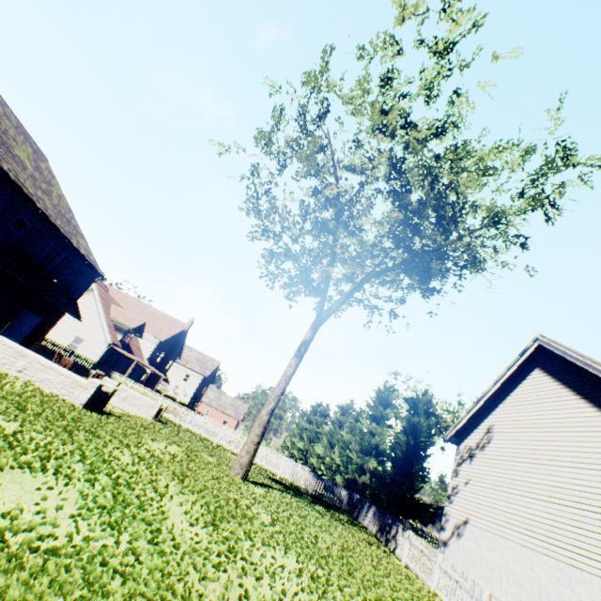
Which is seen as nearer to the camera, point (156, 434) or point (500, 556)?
point (500, 556)

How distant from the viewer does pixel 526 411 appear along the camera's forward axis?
12414 millimetres

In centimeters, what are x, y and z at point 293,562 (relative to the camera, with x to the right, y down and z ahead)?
(-15, 567, 649)

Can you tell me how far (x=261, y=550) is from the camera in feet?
20.7

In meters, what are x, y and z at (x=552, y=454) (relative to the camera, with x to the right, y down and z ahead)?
(8.85, 5.39, 10.55)

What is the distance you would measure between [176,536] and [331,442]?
4043 cm

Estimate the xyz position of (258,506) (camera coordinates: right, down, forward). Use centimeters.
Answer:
(-135, 666, 971)

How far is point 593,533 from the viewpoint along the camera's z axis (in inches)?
330

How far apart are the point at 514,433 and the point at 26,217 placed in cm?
2601

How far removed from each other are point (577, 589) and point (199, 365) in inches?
2243

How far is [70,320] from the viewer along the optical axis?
2930 cm

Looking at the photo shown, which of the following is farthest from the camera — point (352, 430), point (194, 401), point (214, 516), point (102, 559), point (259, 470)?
point (194, 401)

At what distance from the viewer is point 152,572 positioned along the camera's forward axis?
4051 mm

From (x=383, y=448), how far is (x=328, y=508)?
15081 millimetres

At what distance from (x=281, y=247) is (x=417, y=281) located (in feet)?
31.3

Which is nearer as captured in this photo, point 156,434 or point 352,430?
point 156,434

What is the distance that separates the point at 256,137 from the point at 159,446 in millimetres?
15675

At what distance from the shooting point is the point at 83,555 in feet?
12.6

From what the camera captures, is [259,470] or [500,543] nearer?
[500,543]

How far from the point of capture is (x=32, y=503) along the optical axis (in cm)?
433

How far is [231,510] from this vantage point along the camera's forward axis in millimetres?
7766

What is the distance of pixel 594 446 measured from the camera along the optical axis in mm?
9383

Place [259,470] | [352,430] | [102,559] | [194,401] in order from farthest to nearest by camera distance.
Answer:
[194,401] > [352,430] > [259,470] > [102,559]
